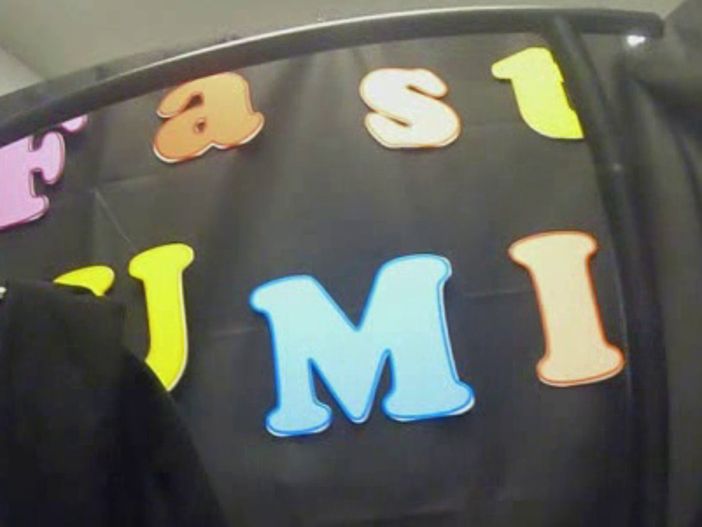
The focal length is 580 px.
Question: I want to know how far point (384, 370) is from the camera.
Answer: Around 34.8 inches.

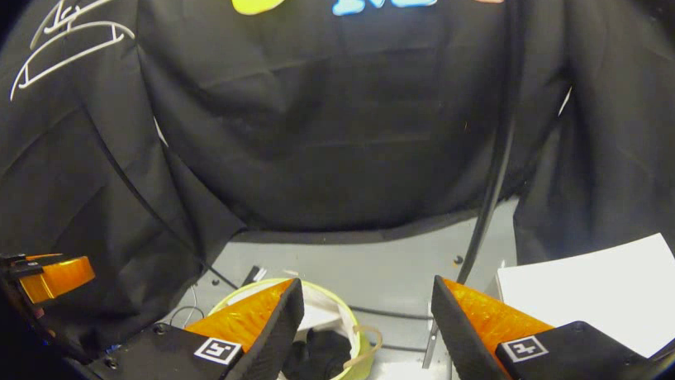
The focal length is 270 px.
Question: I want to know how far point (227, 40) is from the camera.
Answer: Around 30.3 inches.

